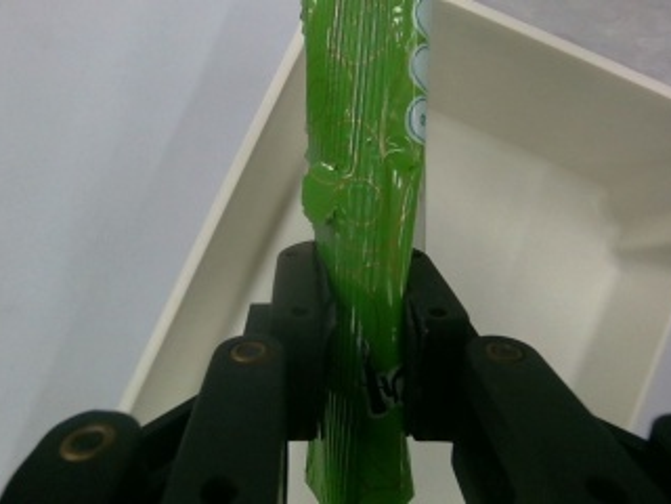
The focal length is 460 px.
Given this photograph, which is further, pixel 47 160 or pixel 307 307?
pixel 47 160

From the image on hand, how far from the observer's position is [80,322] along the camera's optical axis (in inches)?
9.15

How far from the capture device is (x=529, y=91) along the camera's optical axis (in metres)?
0.204

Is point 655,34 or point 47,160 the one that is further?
point 655,34

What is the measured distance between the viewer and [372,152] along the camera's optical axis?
8.6 cm

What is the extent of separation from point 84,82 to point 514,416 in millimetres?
266

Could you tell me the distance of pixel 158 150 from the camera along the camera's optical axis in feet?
0.790

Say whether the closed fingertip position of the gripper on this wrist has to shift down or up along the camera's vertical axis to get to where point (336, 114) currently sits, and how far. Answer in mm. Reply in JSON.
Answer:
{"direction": "up", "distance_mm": 34}

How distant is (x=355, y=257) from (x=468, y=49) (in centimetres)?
14.6

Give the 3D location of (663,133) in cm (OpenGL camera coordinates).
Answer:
(13.3, 4.8, -19.4)

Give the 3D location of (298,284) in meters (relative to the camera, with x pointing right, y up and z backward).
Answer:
(-0.007, -0.006, -0.090)

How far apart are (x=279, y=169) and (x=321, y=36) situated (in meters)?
0.144

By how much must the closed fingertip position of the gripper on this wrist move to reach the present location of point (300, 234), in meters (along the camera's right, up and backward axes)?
(-0.021, 0.017, -0.131)

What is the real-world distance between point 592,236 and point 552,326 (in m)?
0.055

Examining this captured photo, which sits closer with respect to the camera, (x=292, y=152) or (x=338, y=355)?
(x=338, y=355)

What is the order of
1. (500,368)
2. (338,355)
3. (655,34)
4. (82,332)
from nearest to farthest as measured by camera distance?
(500,368) → (338,355) → (82,332) → (655,34)

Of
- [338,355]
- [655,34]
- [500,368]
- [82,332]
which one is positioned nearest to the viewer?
[500,368]

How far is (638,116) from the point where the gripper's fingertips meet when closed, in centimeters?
15.6

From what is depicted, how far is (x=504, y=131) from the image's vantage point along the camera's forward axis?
24.1 centimetres

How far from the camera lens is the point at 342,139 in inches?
3.46

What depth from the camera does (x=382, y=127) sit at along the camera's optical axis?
0.281ft

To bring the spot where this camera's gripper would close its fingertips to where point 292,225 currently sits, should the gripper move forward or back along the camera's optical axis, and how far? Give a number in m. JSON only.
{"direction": "forward", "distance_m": 0.131}

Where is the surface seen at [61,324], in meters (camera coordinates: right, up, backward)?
(-0.146, -0.038, -0.231)

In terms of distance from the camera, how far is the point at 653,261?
237 millimetres

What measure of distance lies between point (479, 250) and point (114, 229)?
198 millimetres

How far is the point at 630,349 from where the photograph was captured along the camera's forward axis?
0.756 ft

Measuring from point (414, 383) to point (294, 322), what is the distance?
23 mm
